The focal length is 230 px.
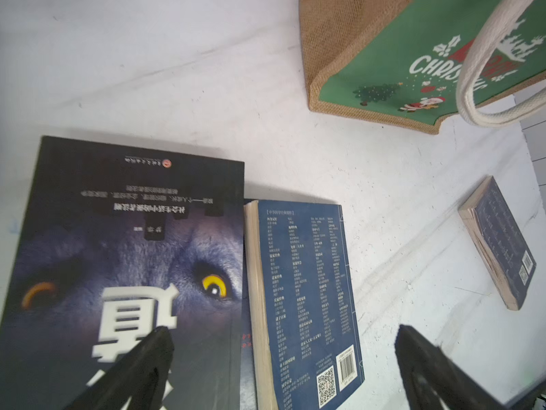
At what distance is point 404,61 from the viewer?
0.224 metres

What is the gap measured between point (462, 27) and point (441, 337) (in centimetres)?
34.4

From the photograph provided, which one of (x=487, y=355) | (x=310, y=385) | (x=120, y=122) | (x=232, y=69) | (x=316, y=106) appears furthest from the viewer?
(x=487, y=355)

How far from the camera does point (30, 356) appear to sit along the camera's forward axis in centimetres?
14.2

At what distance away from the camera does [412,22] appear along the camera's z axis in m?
0.183

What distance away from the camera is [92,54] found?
0.213 m

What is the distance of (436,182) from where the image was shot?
36.7 centimetres

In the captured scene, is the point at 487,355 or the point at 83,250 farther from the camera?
the point at 487,355

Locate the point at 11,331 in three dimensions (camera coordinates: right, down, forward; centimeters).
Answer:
(-15.5, 7.0, 14.1)

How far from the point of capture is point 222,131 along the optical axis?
0.246 meters

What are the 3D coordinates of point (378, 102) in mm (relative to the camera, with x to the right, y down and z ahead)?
(139, -125, 298)

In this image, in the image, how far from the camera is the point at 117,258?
0.164 metres

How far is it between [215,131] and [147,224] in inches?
4.55

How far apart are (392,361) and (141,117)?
0.373m

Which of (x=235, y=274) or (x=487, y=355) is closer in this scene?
(x=235, y=274)

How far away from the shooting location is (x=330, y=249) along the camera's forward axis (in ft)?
0.761

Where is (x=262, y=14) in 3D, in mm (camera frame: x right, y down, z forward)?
(-13, -226, 294)

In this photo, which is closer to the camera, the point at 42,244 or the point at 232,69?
the point at 42,244

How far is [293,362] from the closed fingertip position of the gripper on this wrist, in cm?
11.7

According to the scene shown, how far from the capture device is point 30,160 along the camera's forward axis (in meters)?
0.185

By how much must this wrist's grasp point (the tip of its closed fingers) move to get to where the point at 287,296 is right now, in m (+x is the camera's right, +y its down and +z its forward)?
(0.010, 0.022, 0.101)

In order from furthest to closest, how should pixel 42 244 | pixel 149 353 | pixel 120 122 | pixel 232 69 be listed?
pixel 232 69
pixel 120 122
pixel 42 244
pixel 149 353

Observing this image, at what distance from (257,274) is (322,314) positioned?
3.03 inches

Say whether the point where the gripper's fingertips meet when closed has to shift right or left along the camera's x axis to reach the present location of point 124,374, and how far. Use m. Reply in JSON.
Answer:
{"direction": "left", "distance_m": 0.047}

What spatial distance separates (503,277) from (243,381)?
44.0 cm

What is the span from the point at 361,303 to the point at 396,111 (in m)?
0.251

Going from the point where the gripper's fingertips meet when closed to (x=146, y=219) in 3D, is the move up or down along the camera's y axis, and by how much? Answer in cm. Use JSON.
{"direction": "up", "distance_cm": 4.1}
